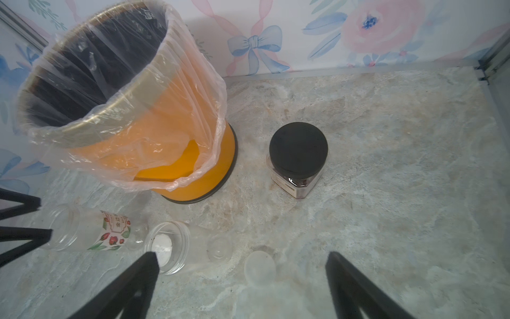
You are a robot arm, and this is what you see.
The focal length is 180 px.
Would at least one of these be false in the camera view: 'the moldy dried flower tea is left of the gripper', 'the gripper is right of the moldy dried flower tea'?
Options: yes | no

yes

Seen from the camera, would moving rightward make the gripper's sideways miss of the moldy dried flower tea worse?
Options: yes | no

no

